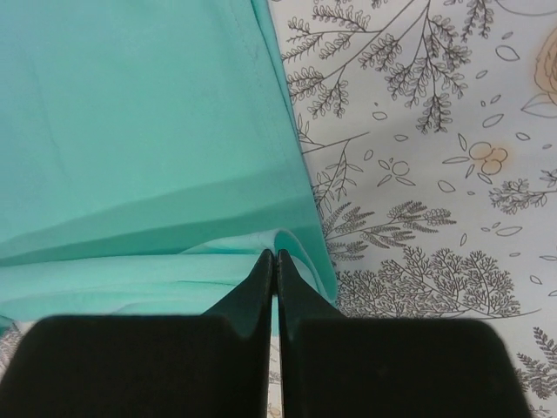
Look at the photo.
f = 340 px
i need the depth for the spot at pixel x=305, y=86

Roughly 6.9 in.

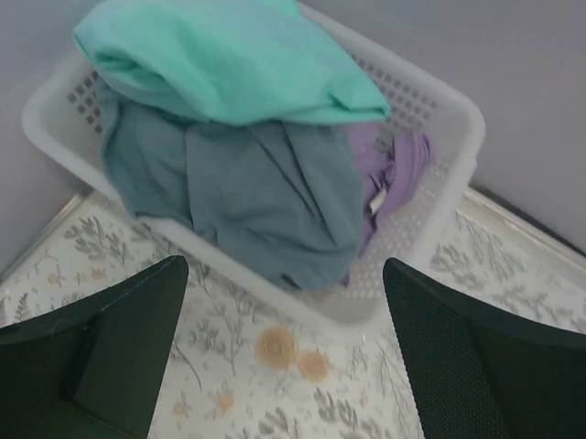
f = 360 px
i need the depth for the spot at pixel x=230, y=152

Roughly 10.7 in.

